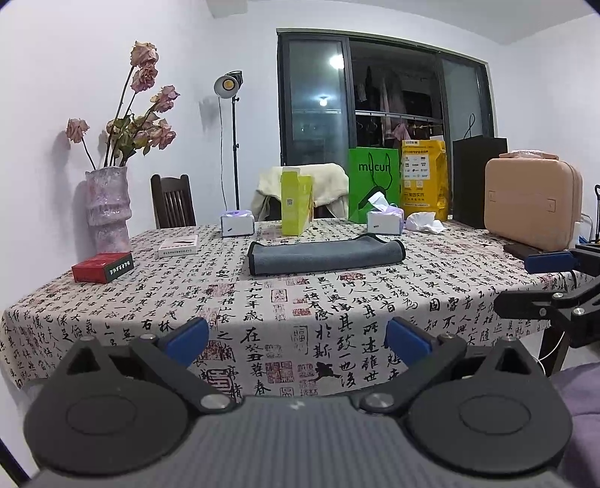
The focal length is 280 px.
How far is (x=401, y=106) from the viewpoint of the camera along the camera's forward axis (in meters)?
3.309

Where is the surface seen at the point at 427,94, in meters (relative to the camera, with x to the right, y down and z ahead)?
(1.734, -2.047, 3.169)

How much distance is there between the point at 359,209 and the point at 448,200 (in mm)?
389

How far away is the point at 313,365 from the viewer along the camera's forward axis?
1.139 feet

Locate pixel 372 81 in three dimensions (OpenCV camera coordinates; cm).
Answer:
(98.6, -221.8, 327.9)

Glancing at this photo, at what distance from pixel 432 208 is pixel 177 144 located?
136.9cm

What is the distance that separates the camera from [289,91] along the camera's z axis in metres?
2.280

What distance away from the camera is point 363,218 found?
39.00 inches

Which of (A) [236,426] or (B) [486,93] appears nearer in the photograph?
(A) [236,426]

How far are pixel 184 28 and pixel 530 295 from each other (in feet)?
6.853

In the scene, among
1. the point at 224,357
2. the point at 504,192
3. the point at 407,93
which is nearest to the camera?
the point at 224,357

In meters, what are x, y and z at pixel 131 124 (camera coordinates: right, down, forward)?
(-0.490, -0.351, 0.659)

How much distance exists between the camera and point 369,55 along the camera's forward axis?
8.603ft

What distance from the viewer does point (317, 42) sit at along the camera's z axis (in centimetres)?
218.0

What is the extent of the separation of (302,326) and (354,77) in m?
3.860

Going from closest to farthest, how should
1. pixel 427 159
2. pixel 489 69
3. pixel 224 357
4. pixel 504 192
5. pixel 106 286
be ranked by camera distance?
pixel 224 357, pixel 106 286, pixel 504 192, pixel 427 159, pixel 489 69

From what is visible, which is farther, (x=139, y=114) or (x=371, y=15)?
(x=371, y=15)

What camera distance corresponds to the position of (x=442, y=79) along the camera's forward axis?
2.336m

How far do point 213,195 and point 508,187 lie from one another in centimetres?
195.3

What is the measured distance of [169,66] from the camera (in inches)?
47.50

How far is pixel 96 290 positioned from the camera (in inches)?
16.54

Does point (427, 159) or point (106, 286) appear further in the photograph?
point (427, 159)

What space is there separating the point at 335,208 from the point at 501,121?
247.4 centimetres
